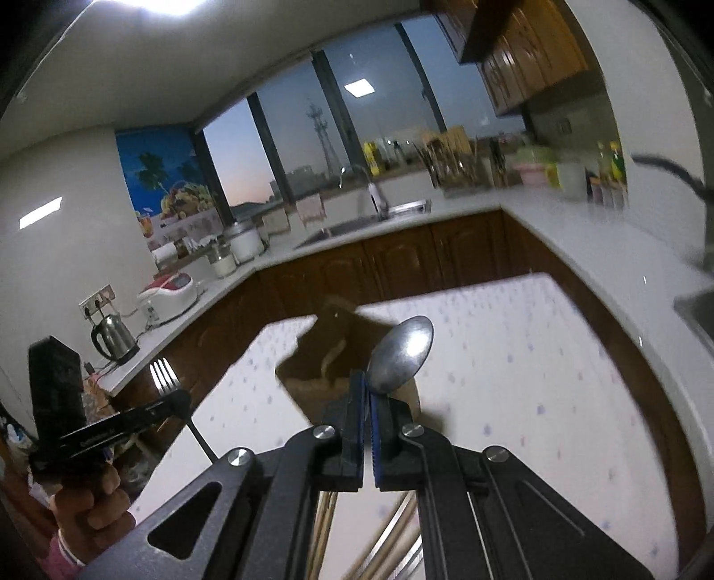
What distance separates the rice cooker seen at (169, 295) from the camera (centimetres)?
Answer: The rice cooker seen at (169, 295) sits about 107.3 centimetres away.
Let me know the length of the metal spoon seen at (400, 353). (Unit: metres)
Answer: 0.039 metres.
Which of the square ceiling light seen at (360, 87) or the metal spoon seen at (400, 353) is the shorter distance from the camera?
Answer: The metal spoon is nearer.
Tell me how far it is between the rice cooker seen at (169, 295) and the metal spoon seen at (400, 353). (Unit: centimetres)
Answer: Roughly 134.4 centimetres in a straight line.
